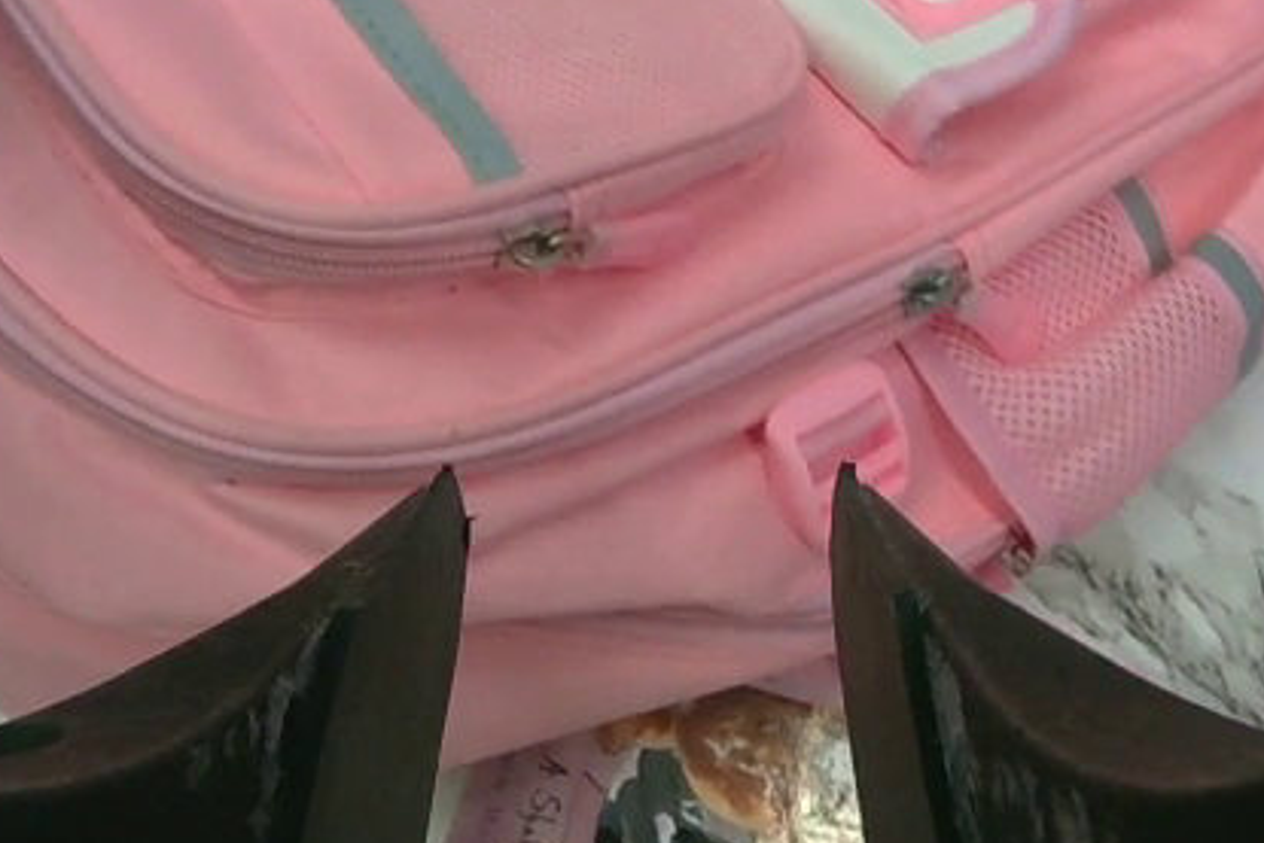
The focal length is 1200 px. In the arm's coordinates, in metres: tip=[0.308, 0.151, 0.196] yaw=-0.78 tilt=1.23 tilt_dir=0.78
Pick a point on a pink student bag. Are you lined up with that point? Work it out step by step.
Pink student bag: pixel (342, 135)
Where the gripper would land if lowered vertically: (651, 613)
Offset right in the picture ≈ -0.054 m
Offset up in the picture ≈ 0.077 m
Picture right, in the arm's axes = (cos(yaw), sin(yaw)) = (cos(-0.78), sin(-0.78)) = (0.711, -0.703)
Picture up, in the arm's axes = (-sin(yaw), cos(yaw)) = (0.703, 0.711)
Move = offset right · picture right + offset up · picture up = -0.054 · (0.711, -0.703) + 0.077 · (0.703, 0.711) = (0.016, 0.093) m
Target = tip + move = (0.308, 0.151) + (0.016, 0.093) = (0.324, 0.244) m
Distance to move = √(0.016² + 0.093²) = 0.094 m
Lined up (within 0.02 m)? 0.094 ≥ 0.02, so no
